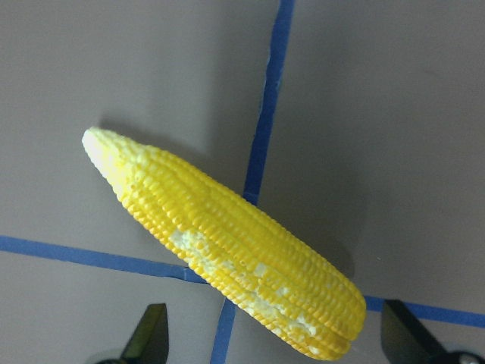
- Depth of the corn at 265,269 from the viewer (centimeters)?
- 18.1 centimeters.
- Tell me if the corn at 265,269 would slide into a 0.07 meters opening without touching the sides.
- Yes.
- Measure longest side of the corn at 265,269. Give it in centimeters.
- 18.3 centimeters.
